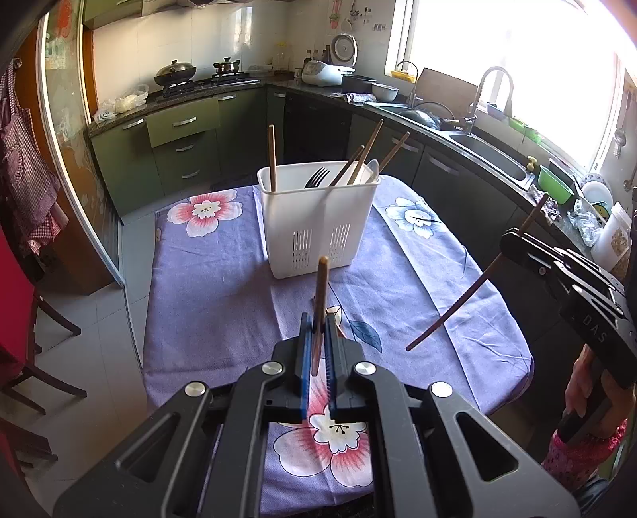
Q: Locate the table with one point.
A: (199, 279)
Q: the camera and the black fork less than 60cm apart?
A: Yes
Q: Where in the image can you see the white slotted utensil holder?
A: (318, 214)
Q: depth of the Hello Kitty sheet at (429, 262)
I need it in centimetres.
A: Not in frame
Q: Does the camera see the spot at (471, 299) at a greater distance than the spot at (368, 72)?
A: No
